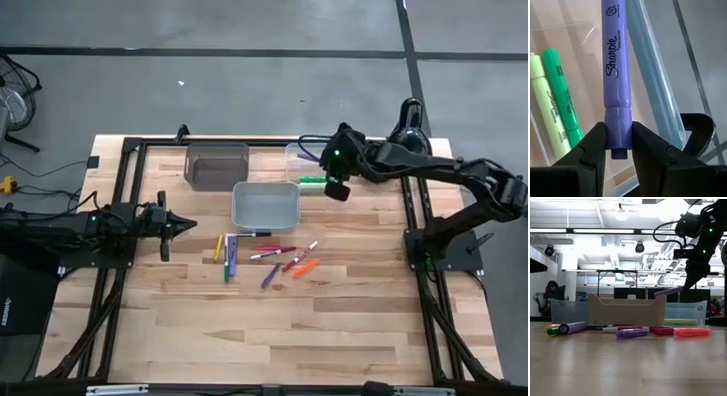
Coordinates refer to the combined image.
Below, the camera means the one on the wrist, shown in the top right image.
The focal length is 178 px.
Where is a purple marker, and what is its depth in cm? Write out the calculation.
Position in the image: (614, 66)
Edge pixels: (603, 80), (630, 79)
Size in the image = sqrt((630 - 603)^2 + (80 - 79)^2) = 27 px
Physical size: about 1.6 cm
Distance from the camera = focal length * physical size / size in the image = 178 * 1.6 / 27 = 10.5 cm
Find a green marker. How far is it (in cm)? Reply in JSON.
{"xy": [561, 93], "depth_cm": 19.6}
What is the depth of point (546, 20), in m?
0.21
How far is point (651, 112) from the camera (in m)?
0.27
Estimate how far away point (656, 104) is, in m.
0.27
